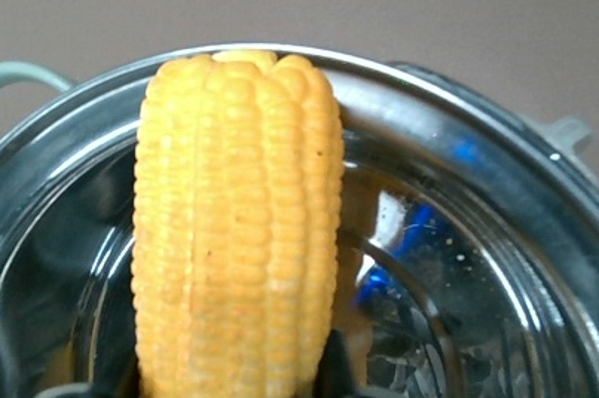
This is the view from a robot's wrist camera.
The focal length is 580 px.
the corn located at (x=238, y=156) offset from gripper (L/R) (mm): right: 3
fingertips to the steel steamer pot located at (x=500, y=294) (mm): 79
